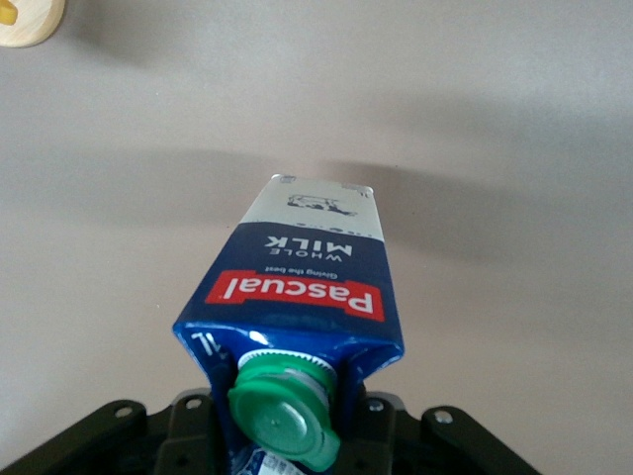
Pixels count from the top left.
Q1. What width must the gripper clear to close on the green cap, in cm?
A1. 3.1 centimetres

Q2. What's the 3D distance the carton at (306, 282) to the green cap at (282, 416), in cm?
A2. 4.5 centimetres

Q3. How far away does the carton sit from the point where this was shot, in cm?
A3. 13.7 centimetres

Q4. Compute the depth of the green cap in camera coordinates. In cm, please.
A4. 11.2 centimetres

